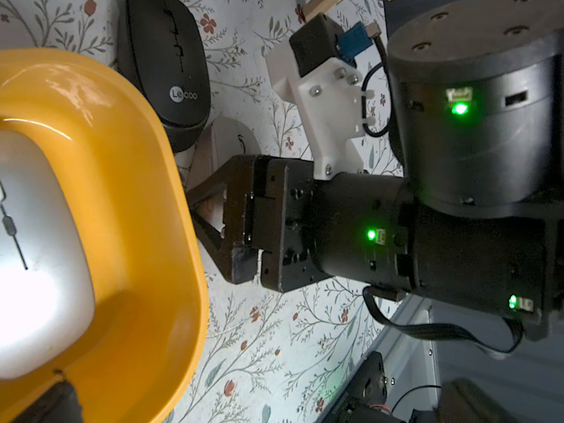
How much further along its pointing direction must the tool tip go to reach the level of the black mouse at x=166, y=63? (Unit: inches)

6.7

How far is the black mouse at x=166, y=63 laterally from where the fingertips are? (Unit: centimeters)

left by 5.4

